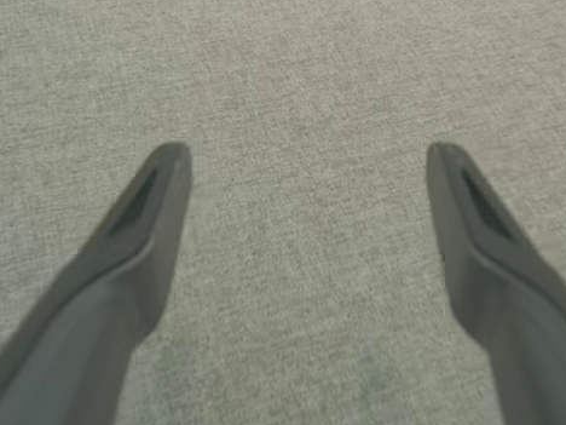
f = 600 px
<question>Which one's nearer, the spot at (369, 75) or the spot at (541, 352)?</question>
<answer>The spot at (541, 352).</answer>
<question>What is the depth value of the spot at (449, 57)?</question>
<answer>21.1 cm.</answer>
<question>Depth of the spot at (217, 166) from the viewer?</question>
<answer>17.4 cm.</answer>
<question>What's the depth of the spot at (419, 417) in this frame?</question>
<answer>14.4 cm.</answer>
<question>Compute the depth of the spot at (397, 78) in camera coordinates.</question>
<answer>20.1 cm.</answer>
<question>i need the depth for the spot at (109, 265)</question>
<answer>7.8 cm.</answer>
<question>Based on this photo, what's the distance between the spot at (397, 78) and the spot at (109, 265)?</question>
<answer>14.8 cm.</answer>
